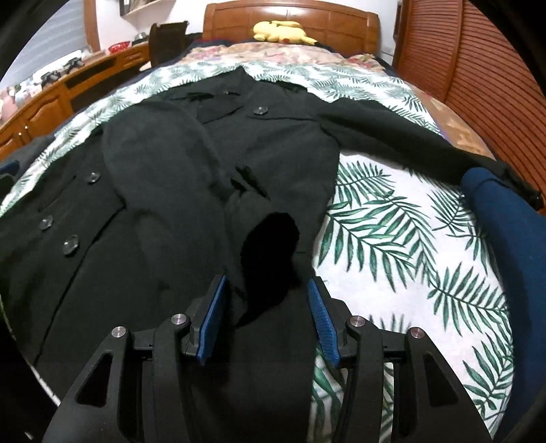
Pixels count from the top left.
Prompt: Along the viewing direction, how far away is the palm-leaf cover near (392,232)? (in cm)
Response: 17.1

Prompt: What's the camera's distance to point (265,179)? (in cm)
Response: 19.8

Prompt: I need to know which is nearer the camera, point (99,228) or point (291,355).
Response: point (291,355)

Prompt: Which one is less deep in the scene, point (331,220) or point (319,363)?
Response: point (319,363)

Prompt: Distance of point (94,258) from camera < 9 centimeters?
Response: no

